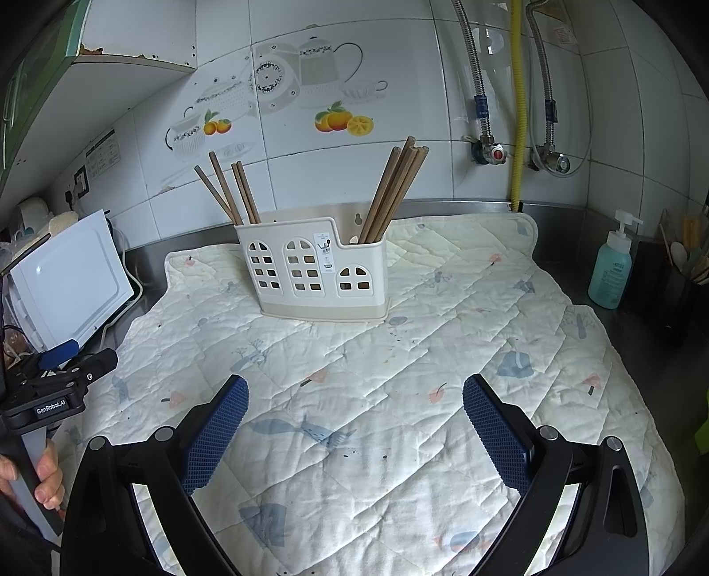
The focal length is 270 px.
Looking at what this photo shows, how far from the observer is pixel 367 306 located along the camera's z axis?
0.352 metres

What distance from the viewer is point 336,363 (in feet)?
0.984

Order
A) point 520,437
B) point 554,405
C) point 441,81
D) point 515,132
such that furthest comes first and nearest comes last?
point 515,132, point 441,81, point 554,405, point 520,437

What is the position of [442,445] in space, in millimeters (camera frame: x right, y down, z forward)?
(74, 120, 198)

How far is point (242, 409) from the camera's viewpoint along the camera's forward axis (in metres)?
0.093

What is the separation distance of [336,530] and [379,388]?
0.146m

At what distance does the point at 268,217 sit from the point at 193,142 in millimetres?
285

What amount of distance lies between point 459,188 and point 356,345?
1.122 ft

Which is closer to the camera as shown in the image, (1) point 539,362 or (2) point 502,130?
(1) point 539,362

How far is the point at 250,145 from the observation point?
424mm

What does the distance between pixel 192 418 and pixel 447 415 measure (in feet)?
0.706

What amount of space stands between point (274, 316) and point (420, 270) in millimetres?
254

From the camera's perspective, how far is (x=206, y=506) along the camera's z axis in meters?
0.158

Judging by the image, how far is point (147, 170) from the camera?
44.3 centimetres

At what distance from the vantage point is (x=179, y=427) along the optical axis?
0.064m

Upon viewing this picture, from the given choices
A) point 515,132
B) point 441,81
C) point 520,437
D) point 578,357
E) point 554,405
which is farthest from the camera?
point 515,132

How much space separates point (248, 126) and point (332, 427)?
1.651 feet

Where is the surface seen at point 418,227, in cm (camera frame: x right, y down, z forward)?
(11.3, -12.7, 45.2)

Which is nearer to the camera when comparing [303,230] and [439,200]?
[303,230]

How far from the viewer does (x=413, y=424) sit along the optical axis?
221 millimetres

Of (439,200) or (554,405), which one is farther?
(439,200)

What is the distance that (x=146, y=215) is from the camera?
0.505 meters

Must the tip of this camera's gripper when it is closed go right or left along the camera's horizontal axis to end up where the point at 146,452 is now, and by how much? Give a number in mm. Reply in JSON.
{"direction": "left", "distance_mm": 58}

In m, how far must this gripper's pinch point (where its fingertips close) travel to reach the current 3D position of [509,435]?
0.079

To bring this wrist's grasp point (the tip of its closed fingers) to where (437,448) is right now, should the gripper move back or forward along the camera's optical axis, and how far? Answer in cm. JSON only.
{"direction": "forward", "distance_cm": 6.7}

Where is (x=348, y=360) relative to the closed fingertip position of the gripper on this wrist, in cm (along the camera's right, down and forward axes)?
(-0.8, 2.9, 17.4)

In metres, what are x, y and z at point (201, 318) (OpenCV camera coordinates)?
(-0.259, 0.029, 0.413)
